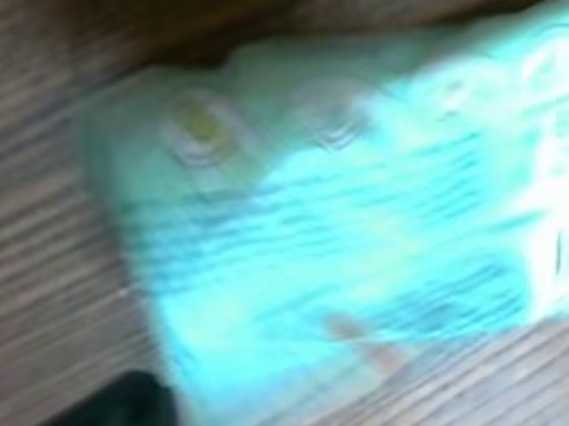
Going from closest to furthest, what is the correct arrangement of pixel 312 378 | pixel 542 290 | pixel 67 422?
pixel 67 422 < pixel 542 290 < pixel 312 378

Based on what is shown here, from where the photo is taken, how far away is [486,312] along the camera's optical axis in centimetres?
13.1

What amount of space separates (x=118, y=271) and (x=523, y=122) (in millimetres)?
91

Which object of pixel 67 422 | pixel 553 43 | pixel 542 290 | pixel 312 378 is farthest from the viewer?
pixel 312 378

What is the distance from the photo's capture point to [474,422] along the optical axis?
0.211 meters

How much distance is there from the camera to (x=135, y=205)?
11.5cm

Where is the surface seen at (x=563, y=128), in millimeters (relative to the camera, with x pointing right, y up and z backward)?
(48, 14, -113)

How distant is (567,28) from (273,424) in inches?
5.24

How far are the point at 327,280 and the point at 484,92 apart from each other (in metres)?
0.042

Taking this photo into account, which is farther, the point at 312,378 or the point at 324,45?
the point at 312,378

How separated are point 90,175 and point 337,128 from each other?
58mm

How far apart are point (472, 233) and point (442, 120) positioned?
0.078 ft

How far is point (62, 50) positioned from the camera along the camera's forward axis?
128 millimetres

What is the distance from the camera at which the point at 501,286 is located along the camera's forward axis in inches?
5.04

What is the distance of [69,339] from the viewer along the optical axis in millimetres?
166

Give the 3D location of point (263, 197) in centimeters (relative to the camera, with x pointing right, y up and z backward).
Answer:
(-0.3, 0.3, -11.1)

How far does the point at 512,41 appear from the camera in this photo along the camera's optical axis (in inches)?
4.13

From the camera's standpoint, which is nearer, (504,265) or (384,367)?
(504,265)

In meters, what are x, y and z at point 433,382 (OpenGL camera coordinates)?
(0.043, -0.048, -0.196)

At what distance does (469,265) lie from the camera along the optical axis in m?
0.124

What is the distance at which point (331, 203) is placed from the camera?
11.3cm

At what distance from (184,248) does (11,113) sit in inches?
1.71

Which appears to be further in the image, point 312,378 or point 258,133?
point 312,378
